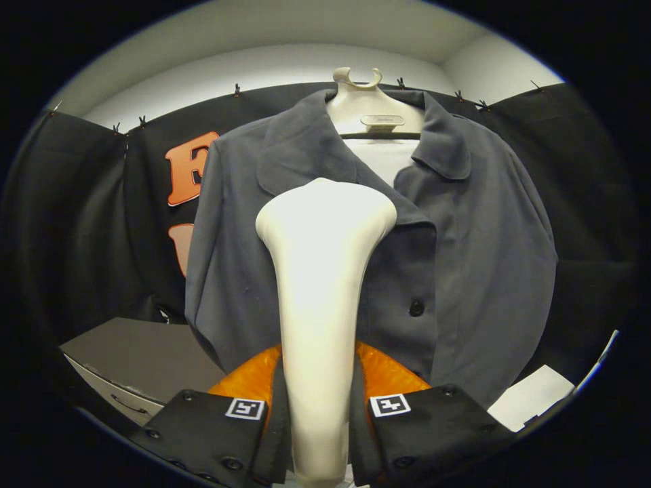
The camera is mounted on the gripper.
[request] Hey, which is nearer the camera, the surface at <255, 371> or the surface at <281, 95>?
[reply] The surface at <255, 371> sits closer.
[request] Hey, which is nearer the camera, the surface at <453, 122> or the surface at <148, 168>?
[reply] The surface at <453, 122> sits closer.
[request] Hey, which is nearer the camera, the surface at <426, 150> or the surface at <180, 175>?
[reply] The surface at <426, 150> sits closer.
[request] Kindly provide the distance between the surface at <180, 175> and the surface at <255, 371>.
[reply] 96.4 cm or so.
[request] If I'm looking through this camera, how far away is the surface at <143, 217>?
[reply] 72.7 cm or so.
